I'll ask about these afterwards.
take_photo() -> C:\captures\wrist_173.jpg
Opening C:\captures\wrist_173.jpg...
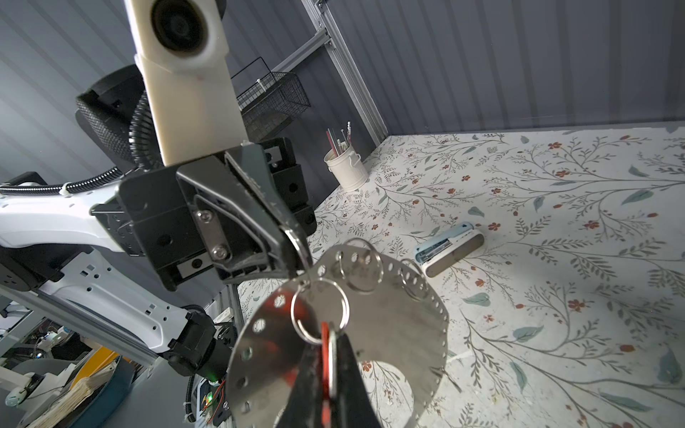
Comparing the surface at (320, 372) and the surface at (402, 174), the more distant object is the surface at (402, 174).
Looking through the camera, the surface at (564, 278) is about 11.4 inches away.
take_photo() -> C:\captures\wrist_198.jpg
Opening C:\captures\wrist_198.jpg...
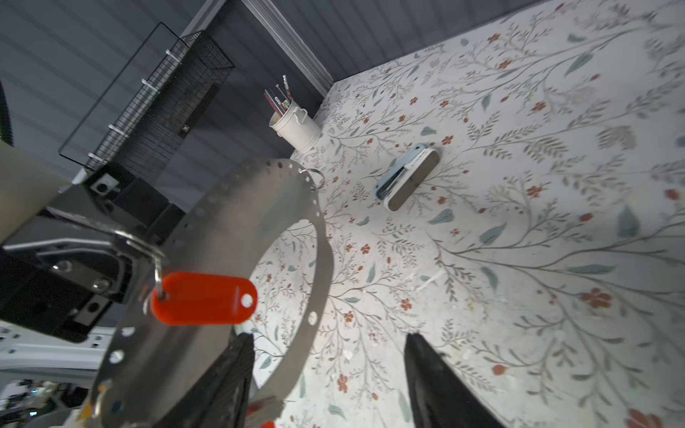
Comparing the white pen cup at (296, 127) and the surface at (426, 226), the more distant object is the white pen cup at (296, 127).
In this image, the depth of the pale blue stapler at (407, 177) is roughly 13.7 inches.
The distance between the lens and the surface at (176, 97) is 24.1 inches.
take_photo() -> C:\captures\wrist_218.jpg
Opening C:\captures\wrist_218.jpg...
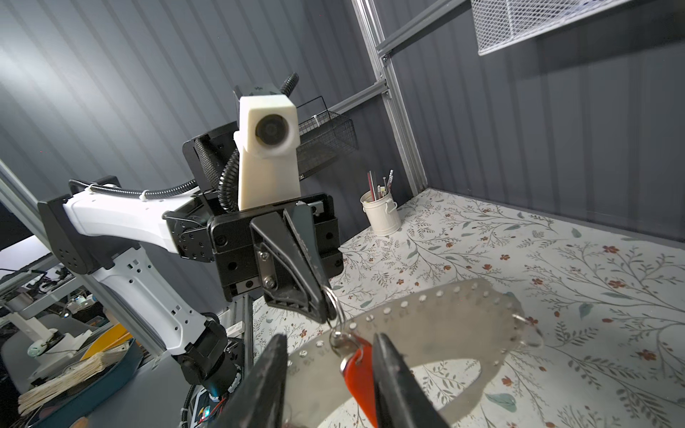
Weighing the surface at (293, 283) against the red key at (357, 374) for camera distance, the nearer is the red key at (357, 374).
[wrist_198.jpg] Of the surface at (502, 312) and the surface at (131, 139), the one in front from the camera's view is the surface at (502, 312).
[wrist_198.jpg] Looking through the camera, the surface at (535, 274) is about 8.8 inches away.
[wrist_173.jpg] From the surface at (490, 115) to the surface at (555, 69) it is 5.8 inches.
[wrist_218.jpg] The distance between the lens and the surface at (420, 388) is 2.6 inches.
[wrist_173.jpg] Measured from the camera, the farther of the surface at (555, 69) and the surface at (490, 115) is the surface at (490, 115).
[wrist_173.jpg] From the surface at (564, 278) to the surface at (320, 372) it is 14.2 inches.
